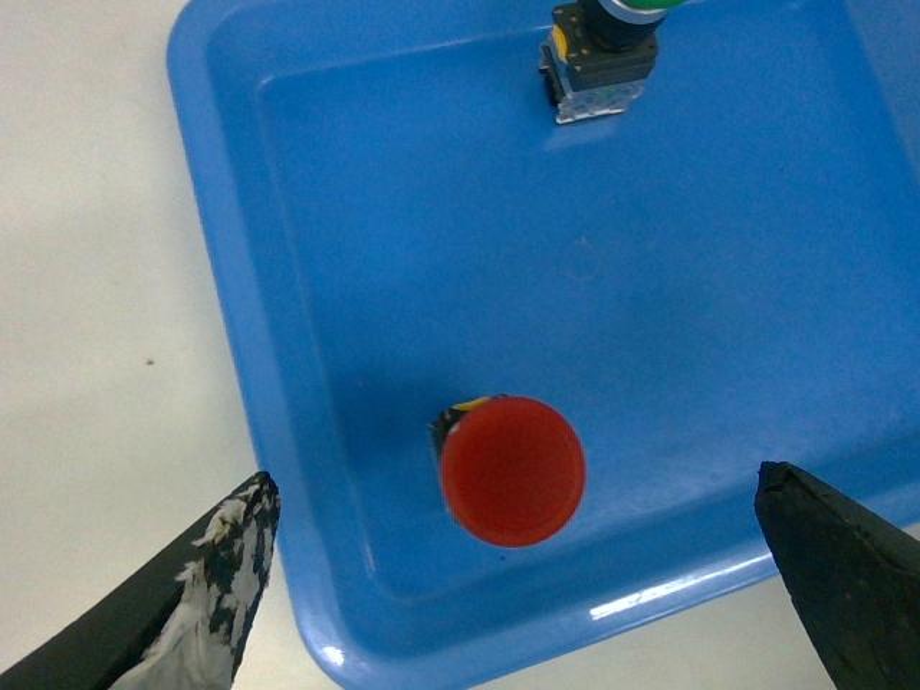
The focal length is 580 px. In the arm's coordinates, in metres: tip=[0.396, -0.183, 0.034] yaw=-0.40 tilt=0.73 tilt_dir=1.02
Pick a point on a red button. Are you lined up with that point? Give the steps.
Red button: pixel (511, 469)
Going straight down, the gripper lands at: (483, 487)
Offset right in the picture ≈ 0.007 m
Offset up in the picture ≈ 0.004 m
Picture right, in the arm's axes = (cos(yaw), sin(yaw)) = (cos(-0.40), sin(-0.40)) = (0.921, -0.389)
Picture up, in the arm's axes = (-sin(yaw), cos(yaw)) = (0.389, 0.921)
Move = offset right * picture right + offset up * picture up = 0.007 * (0.921, -0.389) + 0.004 * (0.389, 0.921) = (0.008, 0.001) m
New position = tip + move = (0.396, -0.183) + (0.008, 0.001) = (0.404, -0.182) m
Distance to move = sqrt(0.008^2 + 0.001^2) = 0.008 m
Lined up (within 0.02 m)? 0.008 < 0.02, so yes
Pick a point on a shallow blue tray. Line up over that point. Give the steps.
Shallow blue tray: pixel (273, 433)
Going straight down, the gripper lands at: (483, 487)
Offset right in the picture ≈ -0.062 m
Offset up in the picture ≈ 0.018 m
Picture right, in the arm's axes = (cos(yaw), sin(yaw)) = (cos(-0.40), sin(-0.40)) = (0.921, -0.389)
Picture up, in the arm's axes = (-sin(yaw), cos(yaw)) = (0.389, 0.921)
Move = offset right * picture right + offset up * picture up = -0.062 * (0.921, -0.389) + 0.018 * (0.389, 0.921) = (-0.050, 0.041) m
New position = tip + move = (0.396, -0.183) + (-0.050, 0.041) = (0.346, -0.142) m
Distance to move = sqrt((-0.050)^2 + 0.041^2) = 0.065 m
Lined up before the move (within 0.02 m)? 0.065 >= 0.02, so no
